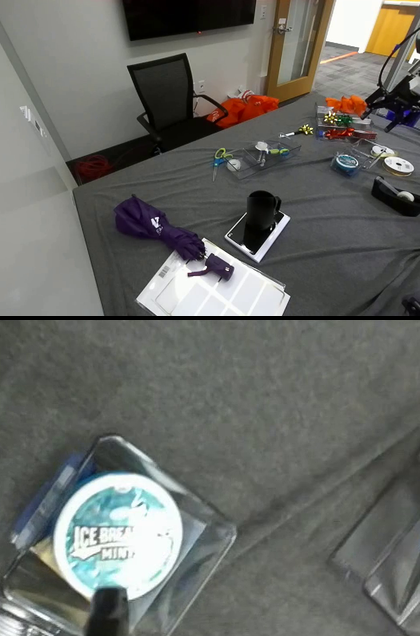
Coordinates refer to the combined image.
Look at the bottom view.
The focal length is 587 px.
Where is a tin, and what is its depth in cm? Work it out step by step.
Pixel: (118, 535)
Edge pixels: (50, 534), (182, 537)
Size in pixels = √((182 - 50)² + (537 - 534)²) = 132 px
Physical size ≈ 7.2 cm
Distance from the camera = focal length · physical size / size in pixels = 587 · 7.2 / 132 = 32.0 cm
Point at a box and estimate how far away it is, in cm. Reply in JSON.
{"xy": [178, 592], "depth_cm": 34.6}
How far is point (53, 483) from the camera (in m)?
0.349
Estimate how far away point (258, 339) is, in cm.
38.7
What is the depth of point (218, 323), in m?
0.373
